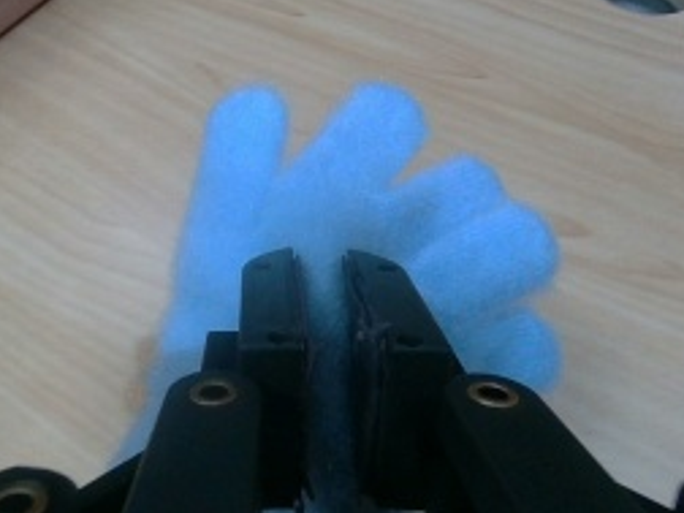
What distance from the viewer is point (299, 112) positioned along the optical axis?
0.27 metres

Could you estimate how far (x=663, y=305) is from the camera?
223 millimetres

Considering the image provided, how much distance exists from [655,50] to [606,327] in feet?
0.50

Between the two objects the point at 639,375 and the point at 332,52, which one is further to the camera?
the point at 332,52

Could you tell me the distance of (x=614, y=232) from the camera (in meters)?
0.24

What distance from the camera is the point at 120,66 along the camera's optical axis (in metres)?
0.28

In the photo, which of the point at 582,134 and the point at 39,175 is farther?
the point at 582,134

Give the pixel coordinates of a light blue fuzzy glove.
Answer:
(392, 210)

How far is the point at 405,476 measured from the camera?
0.08 m

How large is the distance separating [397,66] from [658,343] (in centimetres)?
16.1

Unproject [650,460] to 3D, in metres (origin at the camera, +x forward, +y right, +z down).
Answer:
(0.193, 0.093, 0.063)

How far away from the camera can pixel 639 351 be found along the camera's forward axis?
0.21 metres

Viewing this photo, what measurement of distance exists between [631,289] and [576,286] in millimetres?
18

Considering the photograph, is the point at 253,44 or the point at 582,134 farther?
the point at 253,44

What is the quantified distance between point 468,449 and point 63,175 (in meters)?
0.23

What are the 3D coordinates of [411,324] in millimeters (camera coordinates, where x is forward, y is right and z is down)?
(85, 9, 10)

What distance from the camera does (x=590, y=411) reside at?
0.657 feet

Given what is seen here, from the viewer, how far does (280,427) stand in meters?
0.08
